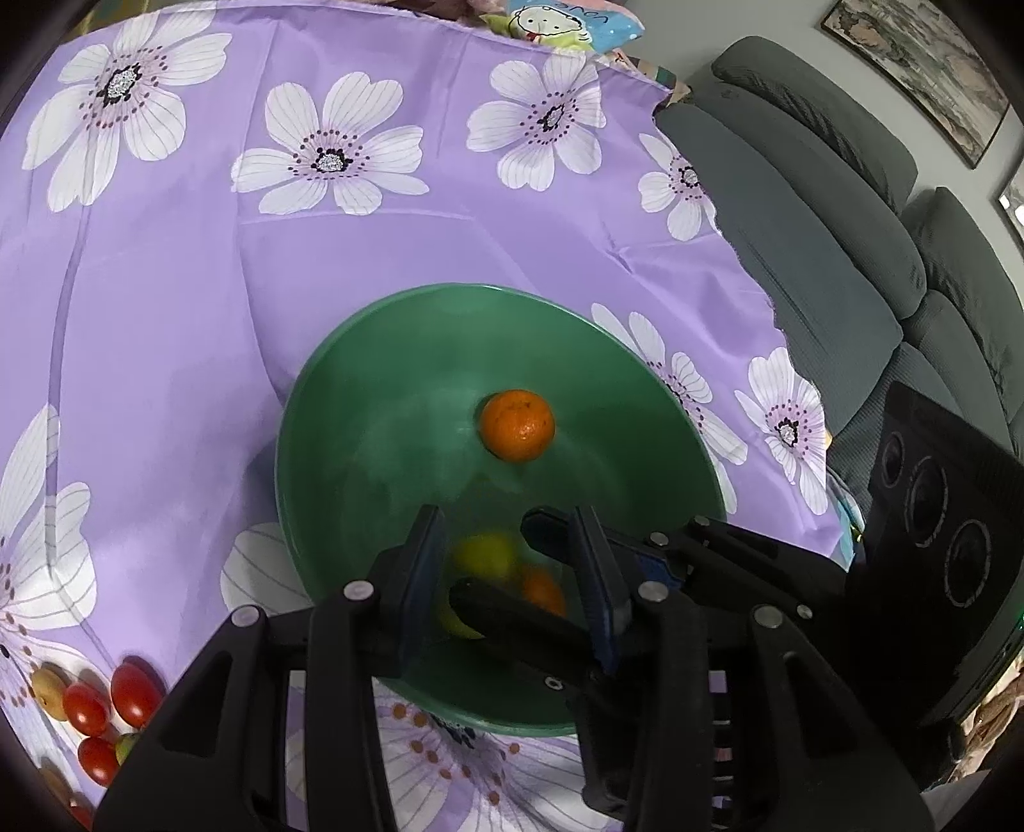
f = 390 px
The distance of the purple flowered cloth at (222, 177) from the green bowl at (378, 437) is about 0.348 m.
The orange at (517, 420) is approximately 0.044 m in width.
Seen from the camera, the green bowl lies at a depth of 0.195 m.
